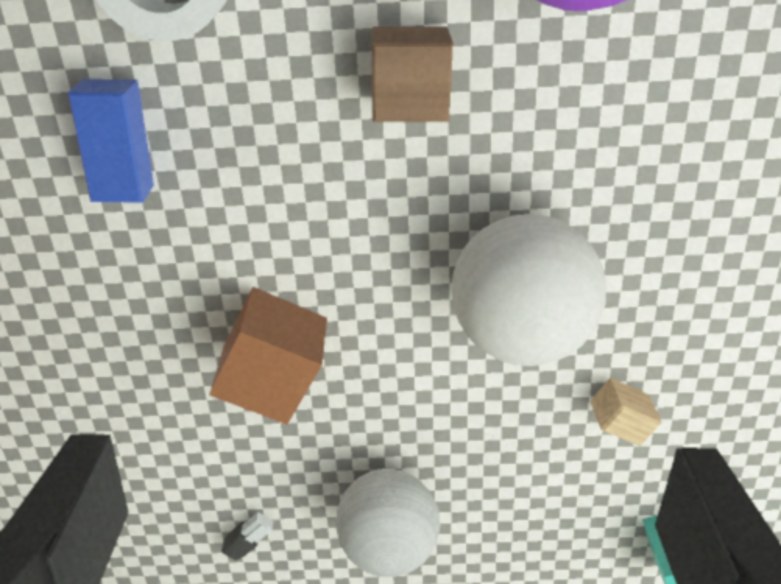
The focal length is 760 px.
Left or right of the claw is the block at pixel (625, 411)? right
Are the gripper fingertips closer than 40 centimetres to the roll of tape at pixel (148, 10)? yes
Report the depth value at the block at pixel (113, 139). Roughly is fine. 31 centimetres
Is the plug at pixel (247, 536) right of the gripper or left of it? left
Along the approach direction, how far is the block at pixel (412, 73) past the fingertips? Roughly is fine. 20 centimetres
